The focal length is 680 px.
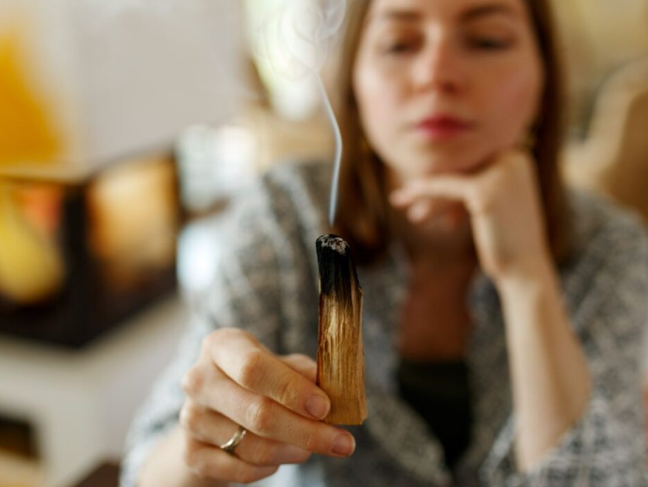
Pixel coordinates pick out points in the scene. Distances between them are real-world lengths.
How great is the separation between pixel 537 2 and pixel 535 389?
0.46 m

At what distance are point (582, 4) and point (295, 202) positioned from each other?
3.85m

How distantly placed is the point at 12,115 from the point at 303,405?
3.56ft

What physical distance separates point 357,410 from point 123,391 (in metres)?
1.33

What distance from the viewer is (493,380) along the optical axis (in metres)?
0.89

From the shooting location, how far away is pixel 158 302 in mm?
1876

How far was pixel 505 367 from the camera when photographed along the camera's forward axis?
35.4 inches

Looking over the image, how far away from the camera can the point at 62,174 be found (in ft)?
4.47

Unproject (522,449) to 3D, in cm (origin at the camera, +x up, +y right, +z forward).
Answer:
(-22, 21, 72)

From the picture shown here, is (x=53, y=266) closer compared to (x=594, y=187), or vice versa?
(x=53, y=266)

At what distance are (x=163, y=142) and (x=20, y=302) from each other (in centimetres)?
49

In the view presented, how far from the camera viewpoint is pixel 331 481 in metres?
0.83

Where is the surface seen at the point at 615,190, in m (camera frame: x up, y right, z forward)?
(0.21, 1.16, 2.69)

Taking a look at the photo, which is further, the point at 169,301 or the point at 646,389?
the point at 169,301

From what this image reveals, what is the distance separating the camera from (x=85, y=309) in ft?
5.04

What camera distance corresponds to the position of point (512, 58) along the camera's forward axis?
69cm

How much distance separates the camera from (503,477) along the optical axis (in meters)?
0.75

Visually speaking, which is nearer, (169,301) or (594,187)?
(169,301)

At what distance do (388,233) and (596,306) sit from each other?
0.95 ft

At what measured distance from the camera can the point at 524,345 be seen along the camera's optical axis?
72cm

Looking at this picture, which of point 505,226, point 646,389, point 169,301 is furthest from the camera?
point 169,301

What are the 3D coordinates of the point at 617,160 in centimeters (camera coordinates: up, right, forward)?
(33, 117, 270)

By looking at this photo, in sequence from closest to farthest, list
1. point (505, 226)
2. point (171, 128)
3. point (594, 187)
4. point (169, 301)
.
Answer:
point (505, 226) → point (171, 128) → point (169, 301) → point (594, 187)
